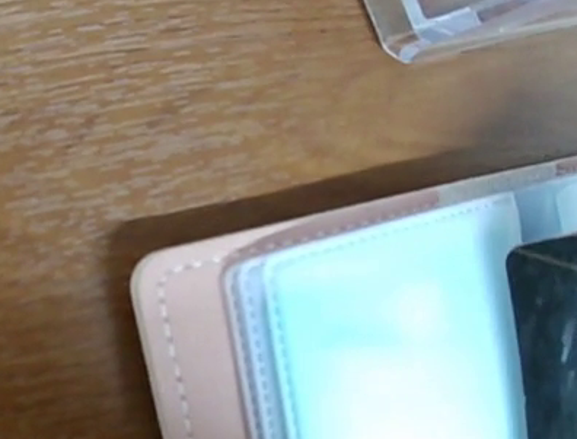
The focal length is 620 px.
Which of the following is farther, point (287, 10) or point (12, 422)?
point (287, 10)

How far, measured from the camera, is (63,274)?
8.2 cm

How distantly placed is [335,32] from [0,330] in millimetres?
74

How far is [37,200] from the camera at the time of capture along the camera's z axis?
0.08 meters

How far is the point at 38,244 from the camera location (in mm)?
81

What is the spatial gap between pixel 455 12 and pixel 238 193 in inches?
2.05

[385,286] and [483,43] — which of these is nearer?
[385,286]

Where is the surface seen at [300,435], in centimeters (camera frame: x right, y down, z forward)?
(0.3, 3.3, 9.1)

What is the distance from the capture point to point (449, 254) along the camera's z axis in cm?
10.7

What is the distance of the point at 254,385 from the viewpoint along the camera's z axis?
8.9 cm

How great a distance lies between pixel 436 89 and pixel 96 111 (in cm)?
6.5

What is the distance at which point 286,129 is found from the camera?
100 mm

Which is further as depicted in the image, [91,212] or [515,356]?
[515,356]

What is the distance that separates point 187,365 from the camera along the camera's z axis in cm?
8.7

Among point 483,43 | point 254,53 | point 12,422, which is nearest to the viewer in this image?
point 12,422

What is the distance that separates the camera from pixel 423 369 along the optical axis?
101 millimetres

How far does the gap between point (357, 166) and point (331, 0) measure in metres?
0.03

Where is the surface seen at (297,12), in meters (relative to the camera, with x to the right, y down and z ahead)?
(0.003, -0.036, 0.103)

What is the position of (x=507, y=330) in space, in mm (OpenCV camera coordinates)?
(43, 20, 110)

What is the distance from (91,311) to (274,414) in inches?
1.24

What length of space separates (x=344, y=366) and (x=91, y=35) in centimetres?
6.4

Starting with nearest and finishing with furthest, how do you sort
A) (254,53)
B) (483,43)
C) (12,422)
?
(12,422)
(254,53)
(483,43)

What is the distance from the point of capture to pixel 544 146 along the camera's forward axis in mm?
132
